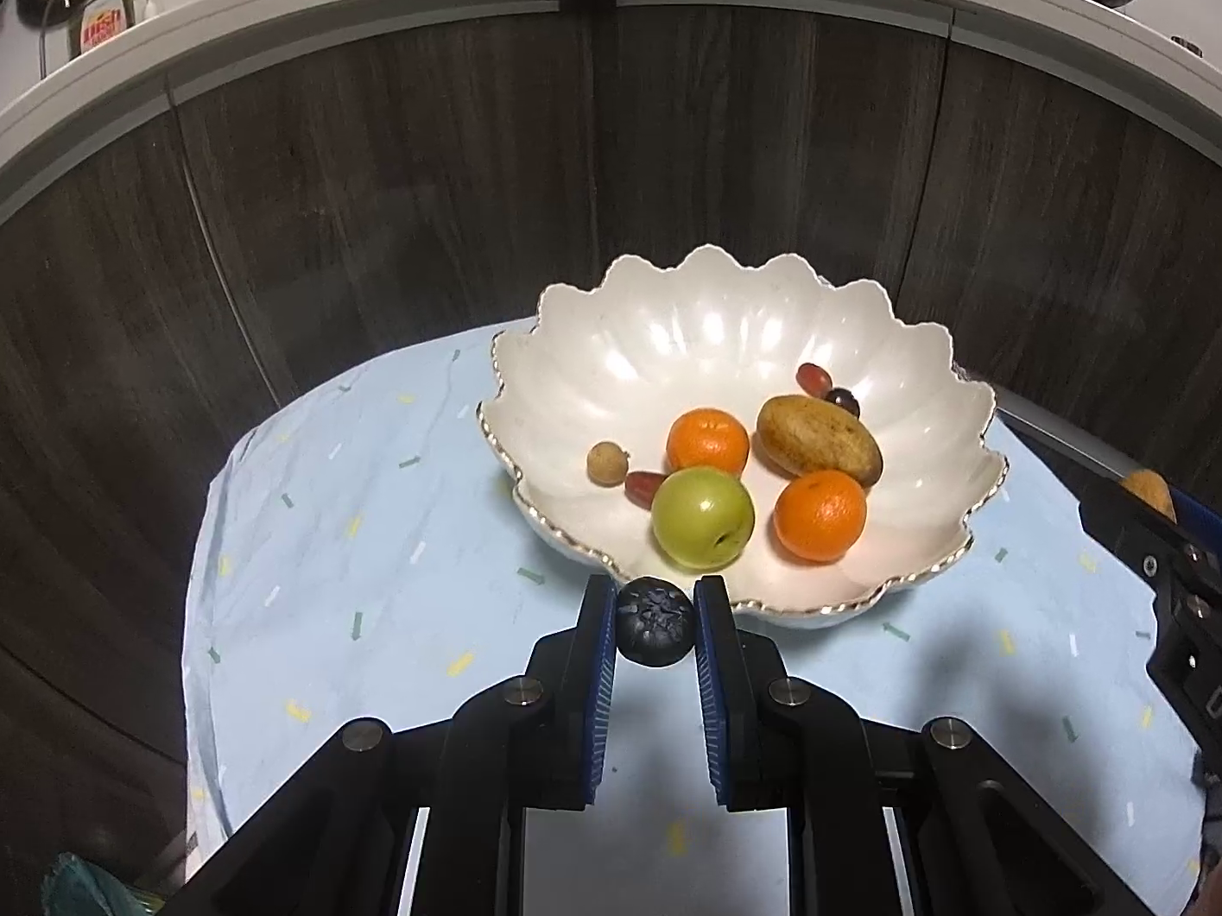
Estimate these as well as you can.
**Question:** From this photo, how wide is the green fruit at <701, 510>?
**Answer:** 0.048 m

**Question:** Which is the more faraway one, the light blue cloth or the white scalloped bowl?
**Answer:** The white scalloped bowl

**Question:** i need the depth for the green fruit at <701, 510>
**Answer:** 0.232 m

